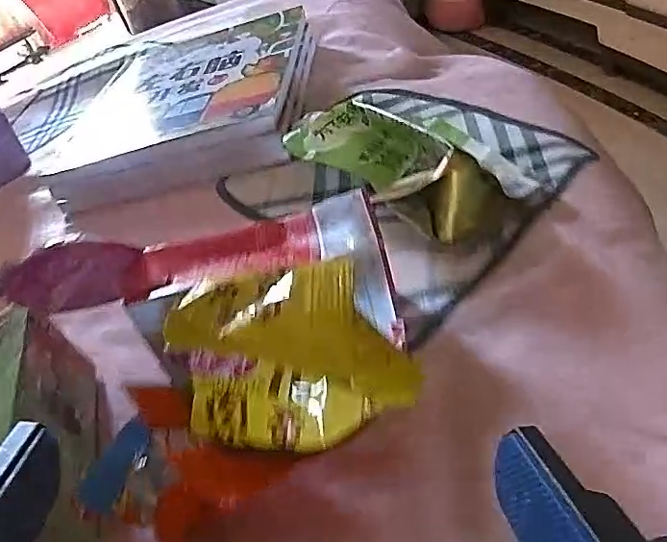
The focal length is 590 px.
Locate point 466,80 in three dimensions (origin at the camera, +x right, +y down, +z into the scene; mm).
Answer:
(75, -104, 311)

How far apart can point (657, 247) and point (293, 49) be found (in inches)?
9.82

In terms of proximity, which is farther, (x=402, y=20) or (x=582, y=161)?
(x=402, y=20)

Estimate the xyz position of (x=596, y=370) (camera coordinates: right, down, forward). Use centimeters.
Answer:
(7.7, 2.9, 16.0)

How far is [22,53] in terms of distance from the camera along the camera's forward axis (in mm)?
2702

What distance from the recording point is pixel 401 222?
23.7cm

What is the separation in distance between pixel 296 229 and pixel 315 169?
0.105m

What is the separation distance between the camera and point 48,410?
0.172 meters

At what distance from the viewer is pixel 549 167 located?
0.754 ft

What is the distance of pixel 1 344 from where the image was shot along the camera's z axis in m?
0.182

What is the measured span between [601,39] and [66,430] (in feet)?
4.015

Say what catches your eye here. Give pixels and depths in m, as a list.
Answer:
- yellow snack bag [289, 364]: 0.136 m

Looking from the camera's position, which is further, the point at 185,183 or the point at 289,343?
the point at 185,183

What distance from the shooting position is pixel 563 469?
9.4 cm

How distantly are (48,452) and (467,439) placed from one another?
11.0 centimetres

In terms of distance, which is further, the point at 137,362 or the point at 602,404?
the point at 137,362

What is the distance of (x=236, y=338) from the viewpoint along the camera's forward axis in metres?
0.141

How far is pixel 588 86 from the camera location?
43.79 inches
